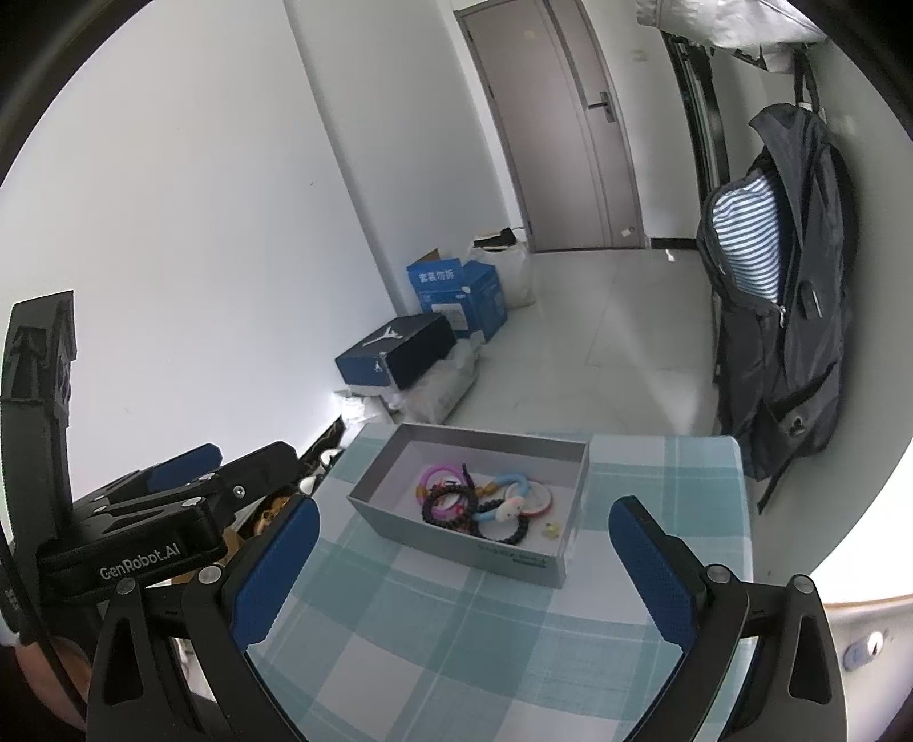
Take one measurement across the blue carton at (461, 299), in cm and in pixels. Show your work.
Real size ≈ 38.4 cm
Endpoints: (416, 294), (504, 304)
Size in the image = sqrt((504 - 416)^2 + (304 - 294)^2) = 89 px
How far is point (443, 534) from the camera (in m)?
0.235
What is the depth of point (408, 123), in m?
1.303
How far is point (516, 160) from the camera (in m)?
2.009
